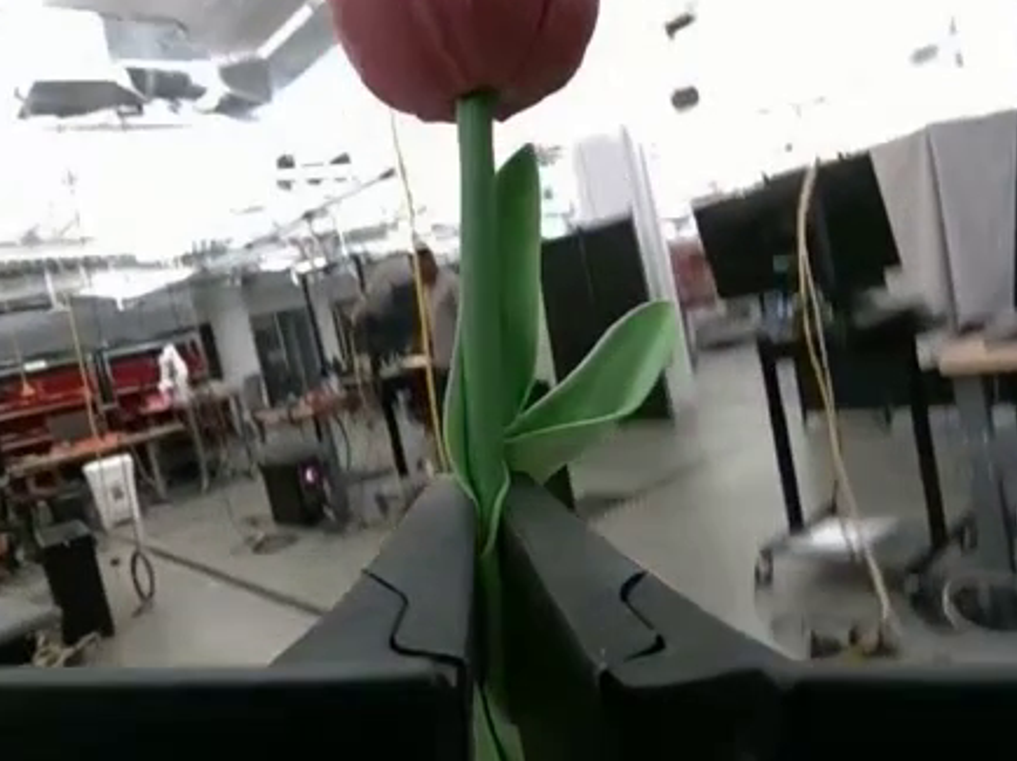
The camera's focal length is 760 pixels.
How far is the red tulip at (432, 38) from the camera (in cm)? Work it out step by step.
Physical span ≈ 3.4 cm
Opposite edges: (338, 38), (589, 38)
Span in the image = 589 - 338 = 251 px
Distance from the camera = focal length * physical span / span in the image = 760 * 3.4 / 251 = 10.3 cm
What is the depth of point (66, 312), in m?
5.018
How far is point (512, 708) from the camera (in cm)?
8.8
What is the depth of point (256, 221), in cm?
541.9
